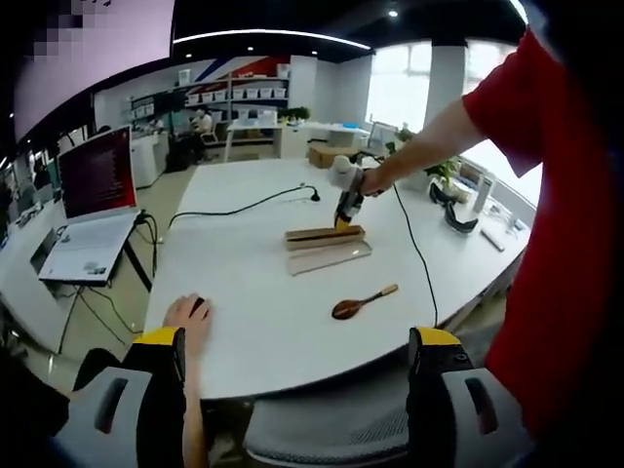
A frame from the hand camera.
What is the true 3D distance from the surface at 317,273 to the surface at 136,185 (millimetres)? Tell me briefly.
3842 mm

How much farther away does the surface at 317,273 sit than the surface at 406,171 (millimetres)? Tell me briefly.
The surface at 317,273 is farther by 91 mm.

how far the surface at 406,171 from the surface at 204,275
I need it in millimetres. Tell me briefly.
It comes to 519 mm.

